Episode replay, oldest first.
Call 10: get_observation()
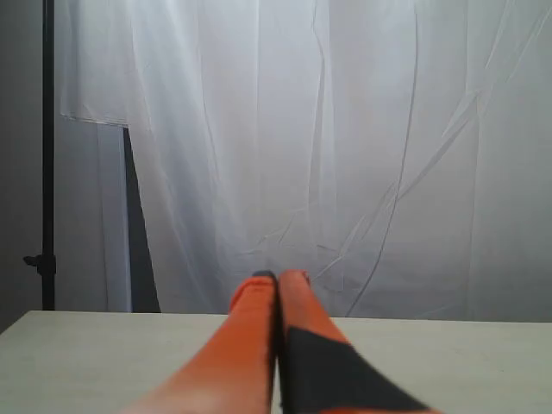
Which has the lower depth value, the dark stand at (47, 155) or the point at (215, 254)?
The dark stand at (47, 155) is closer.
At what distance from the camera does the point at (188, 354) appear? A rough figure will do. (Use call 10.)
Somewhere near 62 cm.
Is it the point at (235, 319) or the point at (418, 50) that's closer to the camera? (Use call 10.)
Closer: the point at (235, 319)
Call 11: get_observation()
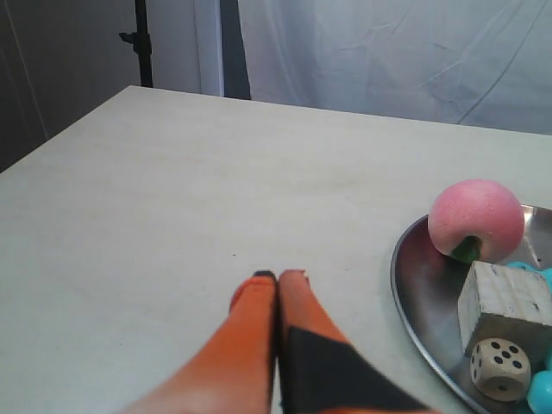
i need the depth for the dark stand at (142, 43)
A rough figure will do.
Estimated at 76 cm.
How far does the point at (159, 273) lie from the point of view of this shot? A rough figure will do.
Depth: 37 cm.
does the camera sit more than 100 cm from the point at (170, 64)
No.
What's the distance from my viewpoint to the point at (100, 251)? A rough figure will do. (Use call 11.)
Its depth is about 40 cm.
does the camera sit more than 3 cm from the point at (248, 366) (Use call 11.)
Yes.
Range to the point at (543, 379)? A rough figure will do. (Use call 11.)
Approximately 26 cm.
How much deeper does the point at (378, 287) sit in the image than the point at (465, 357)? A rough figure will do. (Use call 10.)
By about 23 cm.
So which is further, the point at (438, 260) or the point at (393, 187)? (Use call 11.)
The point at (393, 187) is the more distant one.
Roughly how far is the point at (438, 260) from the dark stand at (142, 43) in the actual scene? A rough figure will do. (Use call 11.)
roughly 62 cm
